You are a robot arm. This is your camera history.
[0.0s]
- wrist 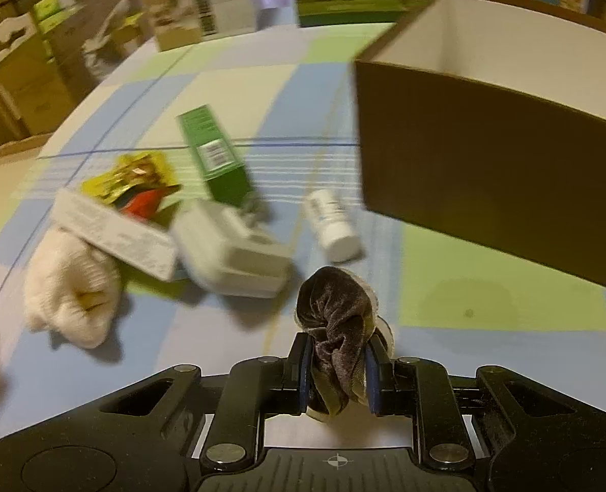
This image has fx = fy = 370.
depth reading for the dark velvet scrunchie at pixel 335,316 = 0.128 meters
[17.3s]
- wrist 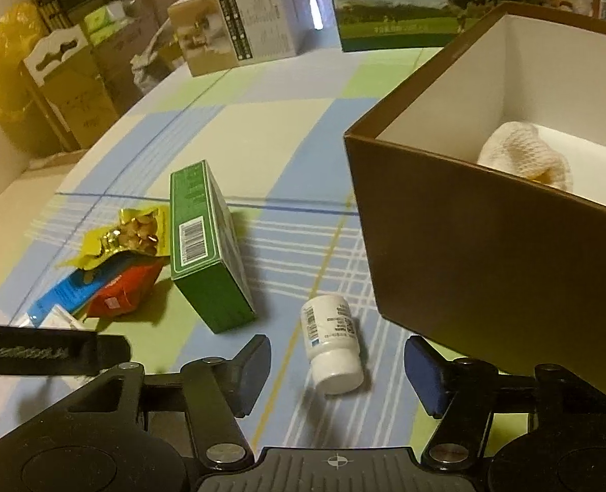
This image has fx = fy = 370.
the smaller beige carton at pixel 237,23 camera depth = 0.486 meters
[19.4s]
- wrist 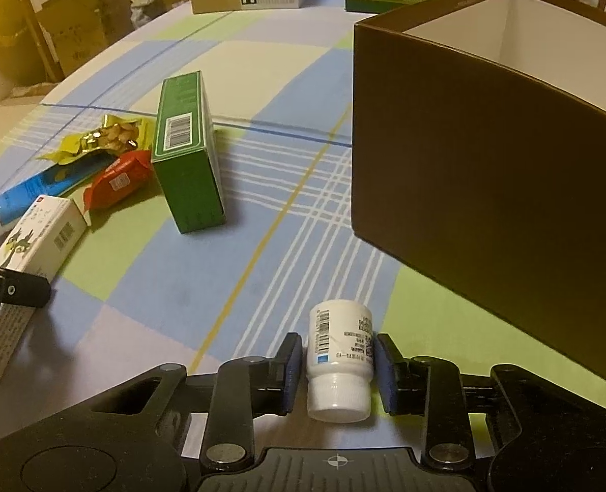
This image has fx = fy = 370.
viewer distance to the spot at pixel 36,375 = 0.166 meters
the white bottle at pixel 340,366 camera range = 0.124 meters
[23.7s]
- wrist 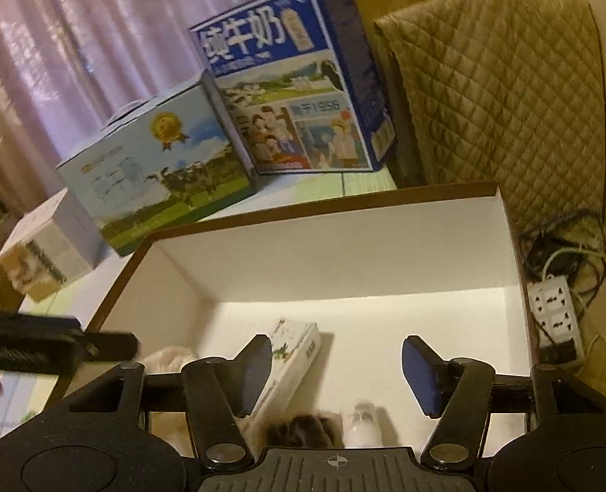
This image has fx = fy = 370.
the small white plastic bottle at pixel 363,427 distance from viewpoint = 0.237 meters
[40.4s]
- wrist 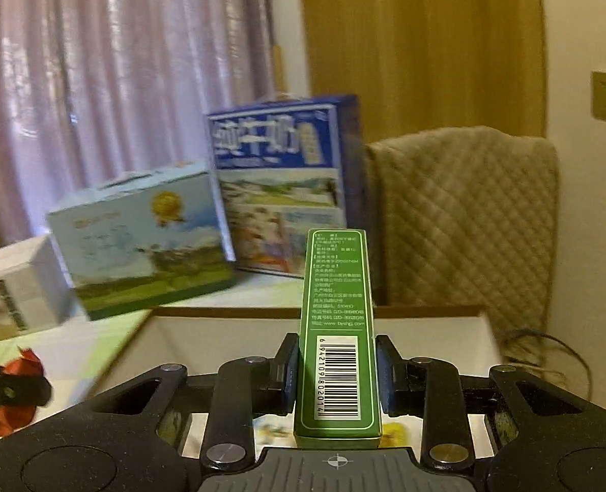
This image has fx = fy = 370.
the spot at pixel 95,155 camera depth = 1.366 meters
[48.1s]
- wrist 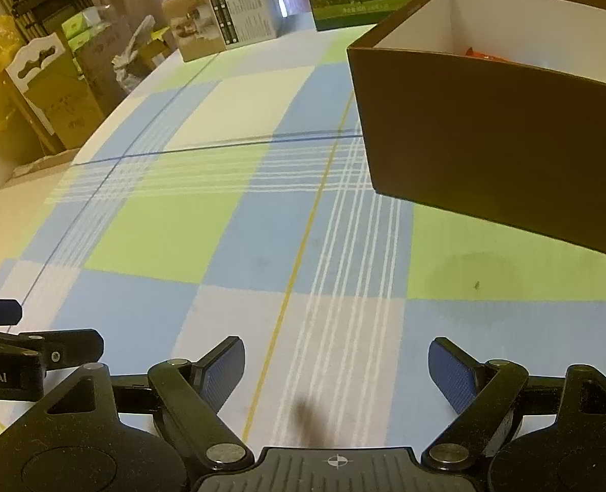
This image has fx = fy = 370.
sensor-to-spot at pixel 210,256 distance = 0.287 meters
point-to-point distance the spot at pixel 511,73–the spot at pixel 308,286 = 0.176 meters
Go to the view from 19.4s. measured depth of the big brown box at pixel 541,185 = 0.111 meters
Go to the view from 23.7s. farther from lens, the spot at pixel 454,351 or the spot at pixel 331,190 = the spot at pixel 331,190
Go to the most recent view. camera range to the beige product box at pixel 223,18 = 0.557 meters
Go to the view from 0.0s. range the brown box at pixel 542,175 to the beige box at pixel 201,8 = 0.574 meters
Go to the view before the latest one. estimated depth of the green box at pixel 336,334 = 0.133 meters
